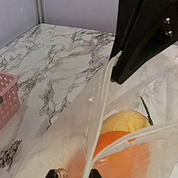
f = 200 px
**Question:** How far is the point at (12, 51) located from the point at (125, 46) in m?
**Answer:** 0.59 metres.

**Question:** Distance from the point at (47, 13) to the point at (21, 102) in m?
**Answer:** 0.57 metres.

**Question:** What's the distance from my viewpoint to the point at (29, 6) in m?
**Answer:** 0.80 metres.

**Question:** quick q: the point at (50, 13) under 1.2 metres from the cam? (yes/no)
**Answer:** Yes.

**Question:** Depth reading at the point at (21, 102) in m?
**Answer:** 0.45 metres.

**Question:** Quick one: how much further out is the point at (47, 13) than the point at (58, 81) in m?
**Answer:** 0.35 metres.

